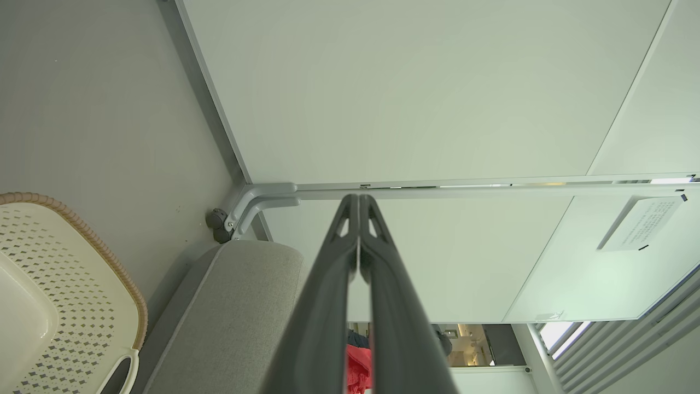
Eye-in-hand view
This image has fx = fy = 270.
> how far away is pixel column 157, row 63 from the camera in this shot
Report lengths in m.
0.634 m
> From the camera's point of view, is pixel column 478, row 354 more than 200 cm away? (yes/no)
yes
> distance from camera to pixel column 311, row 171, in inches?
35.7 in
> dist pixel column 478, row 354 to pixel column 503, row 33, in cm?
477.7 cm
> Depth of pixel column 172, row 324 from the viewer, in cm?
53.5 cm
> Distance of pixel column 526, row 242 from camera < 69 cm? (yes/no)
no
